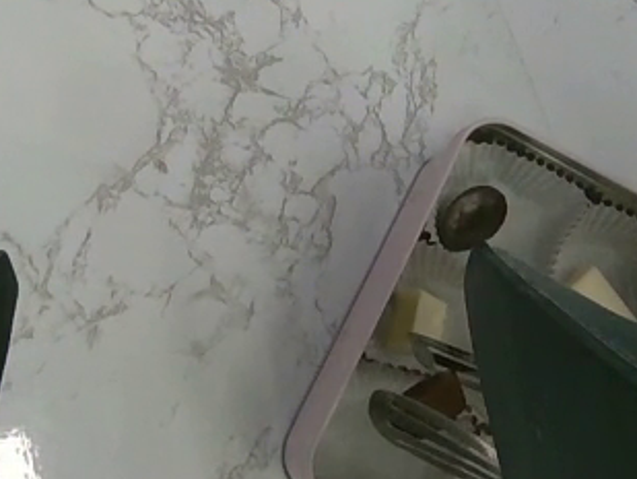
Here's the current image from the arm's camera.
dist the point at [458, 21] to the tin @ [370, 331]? around 19.0 centimeters
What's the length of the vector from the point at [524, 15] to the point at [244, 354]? around 23.7 centimeters
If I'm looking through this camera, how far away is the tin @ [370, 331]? around 33.4 centimeters
